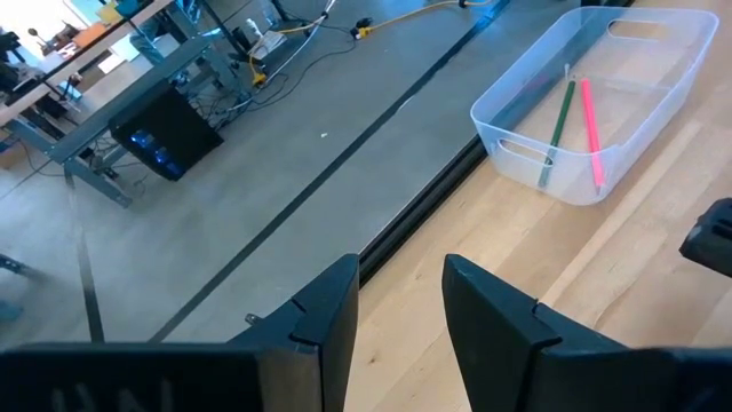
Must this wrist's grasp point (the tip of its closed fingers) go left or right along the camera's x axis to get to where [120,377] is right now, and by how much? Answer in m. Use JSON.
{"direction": "left", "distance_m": 0.034}

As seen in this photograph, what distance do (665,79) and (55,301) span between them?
311.0cm

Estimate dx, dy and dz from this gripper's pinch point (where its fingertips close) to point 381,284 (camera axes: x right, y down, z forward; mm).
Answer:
(3, 61, 286)

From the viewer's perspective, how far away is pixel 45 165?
3.81 m

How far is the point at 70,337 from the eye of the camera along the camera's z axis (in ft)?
6.75

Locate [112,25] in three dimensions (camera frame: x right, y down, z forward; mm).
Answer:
(-1573, -1126, 2245)

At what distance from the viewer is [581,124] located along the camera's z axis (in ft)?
1.36

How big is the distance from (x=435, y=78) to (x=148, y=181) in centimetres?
224.7

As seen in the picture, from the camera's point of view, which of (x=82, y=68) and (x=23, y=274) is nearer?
(x=82, y=68)

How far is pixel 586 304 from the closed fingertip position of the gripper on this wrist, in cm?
26.6

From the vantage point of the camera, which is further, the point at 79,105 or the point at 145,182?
the point at 145,182

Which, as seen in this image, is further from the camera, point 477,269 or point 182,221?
point 182,221

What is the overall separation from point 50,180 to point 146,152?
6.436ft

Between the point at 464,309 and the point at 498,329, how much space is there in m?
0.02

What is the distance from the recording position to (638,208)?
0.33 meters

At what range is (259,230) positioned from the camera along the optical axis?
1.95 m

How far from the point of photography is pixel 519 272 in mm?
344

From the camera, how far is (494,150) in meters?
0.39

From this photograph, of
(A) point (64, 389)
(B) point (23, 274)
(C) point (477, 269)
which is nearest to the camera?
(A) point (64, 389)

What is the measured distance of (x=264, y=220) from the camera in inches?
77.79

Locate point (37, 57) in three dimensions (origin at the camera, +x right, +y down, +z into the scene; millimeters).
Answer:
(-2038, -930, 2251)

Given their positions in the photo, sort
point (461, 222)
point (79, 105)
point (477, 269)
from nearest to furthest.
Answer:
1. point (477, 269)
2. point (461, 222)
3. point (79, 105)

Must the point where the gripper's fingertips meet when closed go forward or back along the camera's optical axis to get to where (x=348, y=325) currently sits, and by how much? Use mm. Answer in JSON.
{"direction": "back", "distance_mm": 25}

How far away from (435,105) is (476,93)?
0.724ft

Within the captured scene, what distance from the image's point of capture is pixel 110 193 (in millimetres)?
2711

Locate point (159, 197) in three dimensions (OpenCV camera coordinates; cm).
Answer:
(-148.0, -8.6, 259.6)

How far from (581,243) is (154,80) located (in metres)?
2.80
